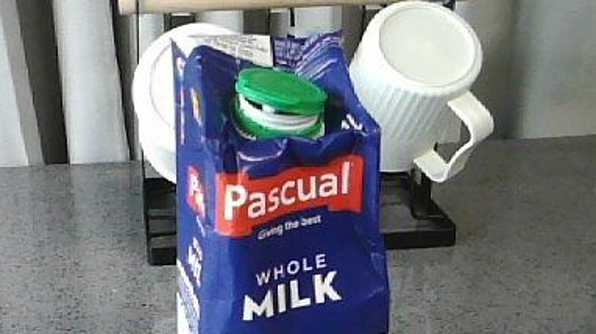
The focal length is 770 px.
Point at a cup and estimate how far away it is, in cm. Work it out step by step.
Pixel: (417, 61)
Opposite edges: (396, 3), (453, 175)
Size in pixels = sqrt((453 - 396)^2 + (175 - 3)^2) = 181 px
Real size: about 11.8 cm
Depth = focal length * real size / size in pixels = 770 * 11.8 / 181 = 50.2 cm
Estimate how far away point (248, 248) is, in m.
0.241
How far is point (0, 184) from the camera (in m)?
0.675
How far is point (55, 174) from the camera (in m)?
0.696
